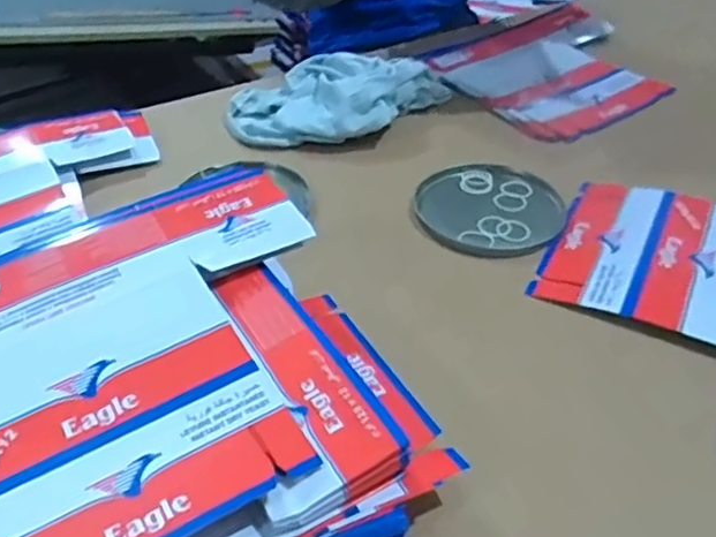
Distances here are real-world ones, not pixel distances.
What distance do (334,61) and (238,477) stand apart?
0.67m

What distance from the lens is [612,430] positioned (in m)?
0.73

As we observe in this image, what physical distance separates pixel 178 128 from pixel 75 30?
1202 mm

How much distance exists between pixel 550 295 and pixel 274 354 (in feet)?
1.01

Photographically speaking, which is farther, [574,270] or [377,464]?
[574,270]

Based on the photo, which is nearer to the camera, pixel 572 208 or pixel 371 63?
pixel 572 208

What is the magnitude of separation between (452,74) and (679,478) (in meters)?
0.66

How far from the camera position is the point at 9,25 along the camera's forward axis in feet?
5.70

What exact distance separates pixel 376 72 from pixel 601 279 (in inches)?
16.72

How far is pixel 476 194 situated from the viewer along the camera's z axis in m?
0.83

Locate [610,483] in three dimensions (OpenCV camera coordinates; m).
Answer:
(0.248, 0.213, 0.741)

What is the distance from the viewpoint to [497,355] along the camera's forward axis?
767 mm

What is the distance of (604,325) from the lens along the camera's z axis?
0.69 meters

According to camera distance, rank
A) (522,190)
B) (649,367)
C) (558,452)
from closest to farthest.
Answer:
(649,367)
(558,452)
(522,190)

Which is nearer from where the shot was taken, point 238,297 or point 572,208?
point 238,297

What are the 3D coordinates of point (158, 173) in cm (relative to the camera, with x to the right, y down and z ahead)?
(-26.3, -12.5, 88.1)

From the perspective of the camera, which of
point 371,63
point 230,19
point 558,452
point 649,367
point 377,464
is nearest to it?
point 377,464

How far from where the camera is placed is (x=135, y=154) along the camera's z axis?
880 mm

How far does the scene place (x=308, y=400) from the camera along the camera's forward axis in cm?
51.4

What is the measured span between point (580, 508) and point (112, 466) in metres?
0.50

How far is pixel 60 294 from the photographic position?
54.1 cm

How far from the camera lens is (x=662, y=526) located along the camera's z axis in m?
0.72

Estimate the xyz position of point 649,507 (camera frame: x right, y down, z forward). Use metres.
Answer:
(0.279, 0.230, 0.724)
